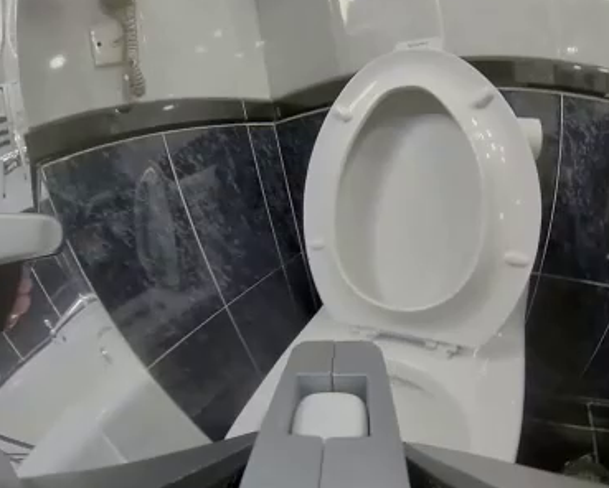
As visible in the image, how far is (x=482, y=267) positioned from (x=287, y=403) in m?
0.29

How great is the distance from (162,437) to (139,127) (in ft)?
2.06

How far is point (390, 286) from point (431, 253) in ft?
0.29

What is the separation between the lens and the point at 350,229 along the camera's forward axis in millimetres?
394

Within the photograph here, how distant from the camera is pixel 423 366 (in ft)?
1.08

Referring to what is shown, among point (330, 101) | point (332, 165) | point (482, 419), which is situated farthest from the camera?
point (330, 101)

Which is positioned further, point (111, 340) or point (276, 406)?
point (111, 340)

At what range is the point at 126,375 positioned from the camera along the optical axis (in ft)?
1.28

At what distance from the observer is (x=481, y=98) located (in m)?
0.26

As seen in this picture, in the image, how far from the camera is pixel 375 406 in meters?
0.07

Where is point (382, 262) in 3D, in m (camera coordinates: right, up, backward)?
(0.129, -0.029, -0.402)

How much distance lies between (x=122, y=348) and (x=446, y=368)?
0.58 meters

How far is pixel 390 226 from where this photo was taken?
39.0 centimetres

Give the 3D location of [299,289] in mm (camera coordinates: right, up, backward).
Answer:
(-19, -151, -832)

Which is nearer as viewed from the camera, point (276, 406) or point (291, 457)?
point (291, 457)

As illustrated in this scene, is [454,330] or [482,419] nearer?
[482,419]

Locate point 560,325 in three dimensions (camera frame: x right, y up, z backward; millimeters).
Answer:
(647, -169, -411)

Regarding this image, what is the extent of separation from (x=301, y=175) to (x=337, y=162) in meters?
0.37

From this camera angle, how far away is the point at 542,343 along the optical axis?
1.476 feet

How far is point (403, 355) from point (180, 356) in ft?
1.51

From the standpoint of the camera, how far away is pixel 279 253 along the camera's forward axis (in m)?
0.75

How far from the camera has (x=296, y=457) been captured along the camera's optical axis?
0.05 m

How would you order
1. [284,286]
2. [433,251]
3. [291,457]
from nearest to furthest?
[291,457] < [433,251] < [284,286]
